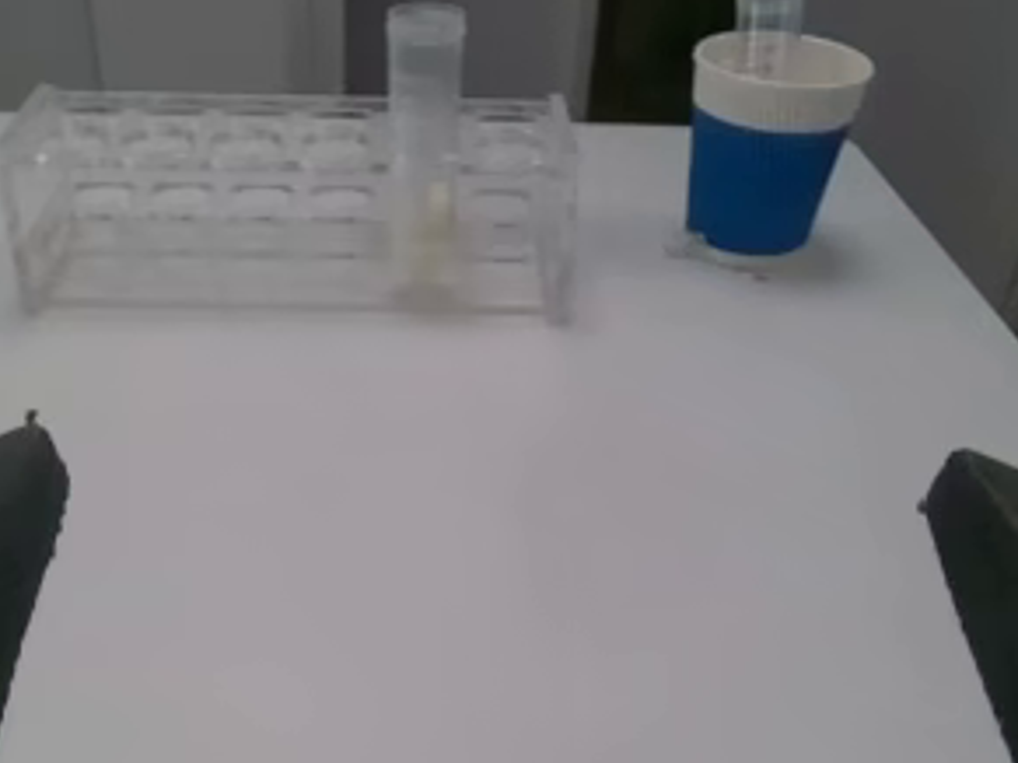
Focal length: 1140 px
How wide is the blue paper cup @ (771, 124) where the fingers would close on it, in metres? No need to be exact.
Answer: Approximately 0.06 metres.
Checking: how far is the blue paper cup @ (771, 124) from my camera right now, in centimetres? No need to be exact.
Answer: About 49 centimetres.
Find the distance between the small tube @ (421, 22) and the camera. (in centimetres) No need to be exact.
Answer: That's 45 centimetres.
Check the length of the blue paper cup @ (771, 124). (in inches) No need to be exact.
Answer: It's about 4 inches long.
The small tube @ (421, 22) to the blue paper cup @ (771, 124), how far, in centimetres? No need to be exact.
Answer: Estimated: 16 centimetres.
